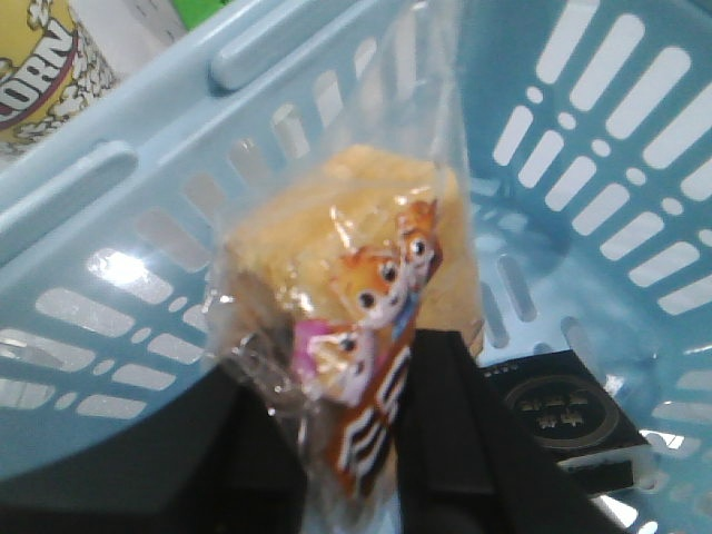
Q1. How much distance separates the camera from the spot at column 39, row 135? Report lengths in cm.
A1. 30.7

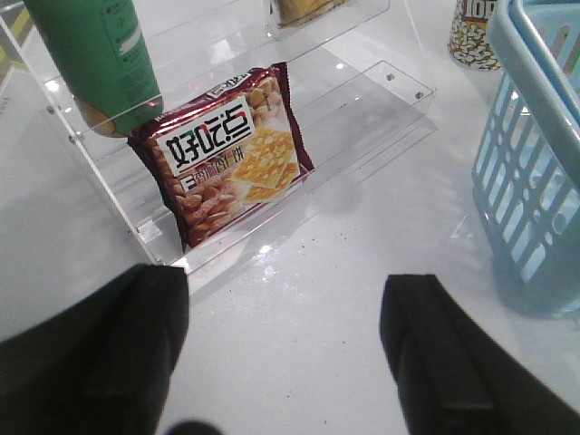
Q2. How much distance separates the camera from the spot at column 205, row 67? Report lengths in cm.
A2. 57.1

